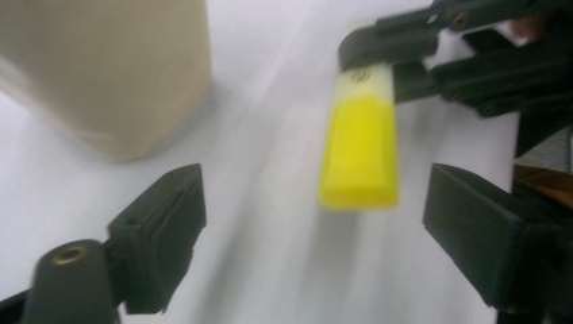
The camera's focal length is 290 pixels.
**Which is farther out, the point at (316, 78) or the point at (189, 100)?
[A] the point at (189, 100)
[B] the point at (316, 78)**
[B]

**What distance separates the point at (530, 126) from the camera?
[A] 24 inches
[B] 12 inches
[C] 9 inches
[D] 17 inches**
[C]

**Find the depth of the point at (139, 143).
[A] 3 inches
[B] 6 inches
[C] 2 inches**
[B]

**I need to know if the point at (266, 267) is closer than 10 inches to the camera.
[A] No
[B] Yes**
[B]

**Calculate the distance from the point at (139, 143) to the point at (112, 24).
[A] 2 inches
[B] 3 inches**
[B]

**Find the real distance, not the image one, between the point at (316, 78) and the point at (266, 267).
[A] 5 inches
[B] 3 inches**
[A]

**I'd like to know the distance between the point at (456, 245) and the point at (530, 126).
[A] 8 inches
[B] 5 inches**
[A]

**Tell me how far into the scene the point at (112, 24) sits, measured from the camera.
[A] 7 inches
[B] 3 inches**
[B]

